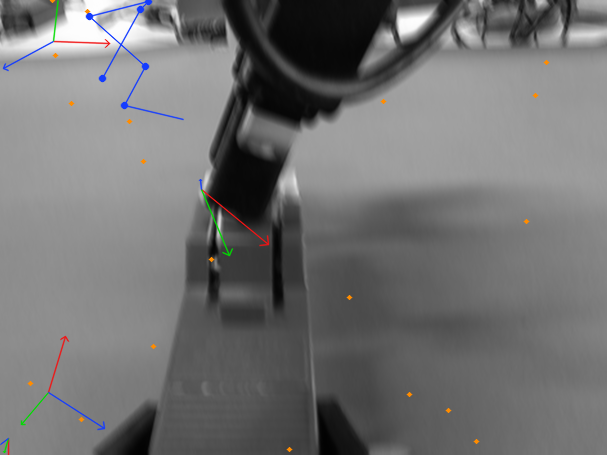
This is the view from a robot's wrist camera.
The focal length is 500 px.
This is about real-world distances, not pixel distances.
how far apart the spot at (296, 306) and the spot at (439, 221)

5.0 inches or so.

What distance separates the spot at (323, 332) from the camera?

Close to 7.7 inches.

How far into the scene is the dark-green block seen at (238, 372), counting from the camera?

I'd estimate 5.5 inches.

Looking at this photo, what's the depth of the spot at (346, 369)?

It's roughly 7.1 inches from the lens.

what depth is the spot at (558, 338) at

The spot at (558, 338) sits about 7.7 inches away.

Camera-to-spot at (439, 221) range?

Depth: 10.4 inches.

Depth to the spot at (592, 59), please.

The depth is 19.9 inches.

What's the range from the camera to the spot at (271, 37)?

Somewhere near 5.1 inches.

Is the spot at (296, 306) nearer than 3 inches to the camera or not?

No

